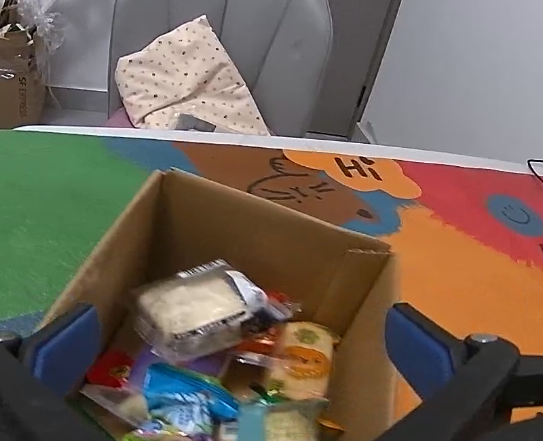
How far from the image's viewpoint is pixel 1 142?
472 mm

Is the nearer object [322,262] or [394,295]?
[394,295]

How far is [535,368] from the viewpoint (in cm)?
9.1

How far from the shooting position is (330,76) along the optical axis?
2.189 metres

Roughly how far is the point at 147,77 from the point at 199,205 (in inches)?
29.81

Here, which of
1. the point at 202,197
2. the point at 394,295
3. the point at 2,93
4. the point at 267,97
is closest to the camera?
the point at 394,295

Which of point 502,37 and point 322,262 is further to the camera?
point 502,37

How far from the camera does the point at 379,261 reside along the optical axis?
0.313m

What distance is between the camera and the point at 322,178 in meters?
0.567

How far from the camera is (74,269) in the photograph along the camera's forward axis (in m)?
0.368

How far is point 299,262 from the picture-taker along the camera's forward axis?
1.070 ft

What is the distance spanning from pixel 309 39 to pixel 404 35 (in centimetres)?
111.5

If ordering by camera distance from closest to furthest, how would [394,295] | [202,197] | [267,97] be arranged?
[394,295], [202,197], [267,97]

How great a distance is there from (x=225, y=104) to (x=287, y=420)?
0.906 m

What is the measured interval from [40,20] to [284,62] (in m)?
0.964

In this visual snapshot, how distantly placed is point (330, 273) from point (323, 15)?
33.67 inches

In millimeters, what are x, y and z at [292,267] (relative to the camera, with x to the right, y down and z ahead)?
(14, 31, 330)

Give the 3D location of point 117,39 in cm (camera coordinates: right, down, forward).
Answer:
(-31.7, -37.5, 96.8)

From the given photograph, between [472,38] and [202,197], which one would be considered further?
[472,38]

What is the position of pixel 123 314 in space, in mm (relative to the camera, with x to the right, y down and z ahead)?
(-96, 62, 318)

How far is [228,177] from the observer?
20.49 inches

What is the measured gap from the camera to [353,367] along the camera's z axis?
29.5 centimetres

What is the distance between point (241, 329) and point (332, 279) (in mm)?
78
